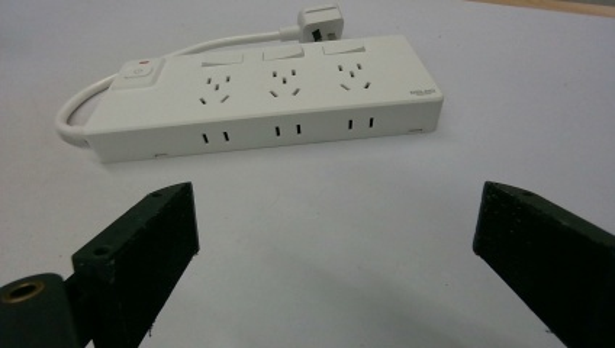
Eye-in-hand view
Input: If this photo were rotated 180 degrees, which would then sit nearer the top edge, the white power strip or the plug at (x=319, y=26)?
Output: The white power strip
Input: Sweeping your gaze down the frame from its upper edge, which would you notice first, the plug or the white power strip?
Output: The plug
